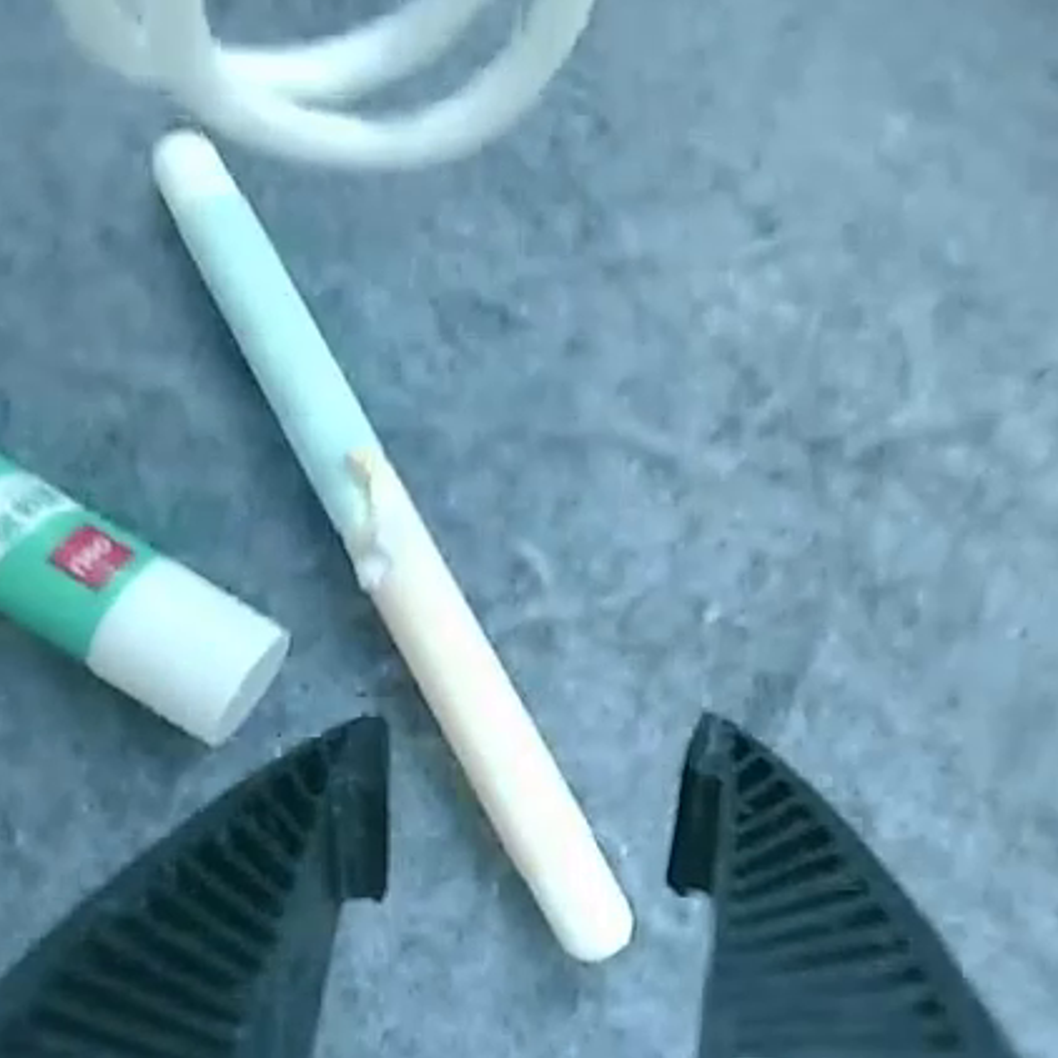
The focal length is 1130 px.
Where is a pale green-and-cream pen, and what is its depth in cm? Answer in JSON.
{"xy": [379, 540], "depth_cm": 16.9}
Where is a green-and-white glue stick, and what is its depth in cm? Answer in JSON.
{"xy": [18, 550], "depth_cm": 16.0}
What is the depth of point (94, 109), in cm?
19.6
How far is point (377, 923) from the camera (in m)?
0.169
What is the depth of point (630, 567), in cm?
17.9
